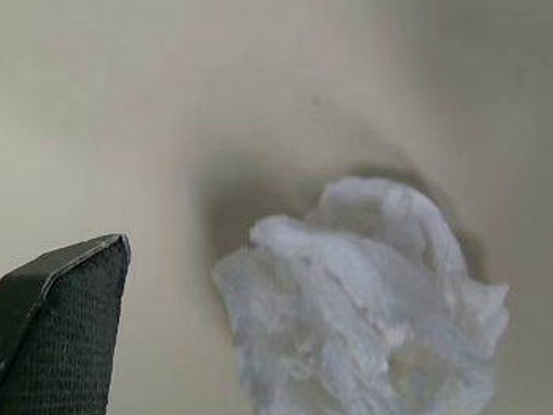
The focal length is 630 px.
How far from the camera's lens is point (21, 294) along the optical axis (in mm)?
70

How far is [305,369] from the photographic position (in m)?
0.12

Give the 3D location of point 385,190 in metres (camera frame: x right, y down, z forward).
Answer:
(0.024, -0.004, 0.135)

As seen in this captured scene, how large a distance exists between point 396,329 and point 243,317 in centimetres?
3.1

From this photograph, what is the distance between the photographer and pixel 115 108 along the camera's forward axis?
0.14m

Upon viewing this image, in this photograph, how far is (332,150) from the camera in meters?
0.14

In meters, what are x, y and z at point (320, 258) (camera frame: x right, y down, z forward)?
(0.009, 0.010, 0.124)

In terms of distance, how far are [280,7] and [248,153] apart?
0.108ft

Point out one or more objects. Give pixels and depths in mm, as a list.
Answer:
- crumpled tissue [361,329]: 118 mm

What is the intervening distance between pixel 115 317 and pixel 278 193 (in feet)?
0.17

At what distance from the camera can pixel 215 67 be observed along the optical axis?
13.7 centimetres

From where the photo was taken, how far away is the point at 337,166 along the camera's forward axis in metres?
0.14

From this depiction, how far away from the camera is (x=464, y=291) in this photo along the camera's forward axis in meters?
0.13

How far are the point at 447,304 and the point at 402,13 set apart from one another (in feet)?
0.21

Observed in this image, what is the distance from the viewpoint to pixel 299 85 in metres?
0.14

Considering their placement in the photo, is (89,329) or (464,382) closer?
(89,329)

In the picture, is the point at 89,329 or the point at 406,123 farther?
the point at 406,123

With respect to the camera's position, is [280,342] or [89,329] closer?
[89,329]
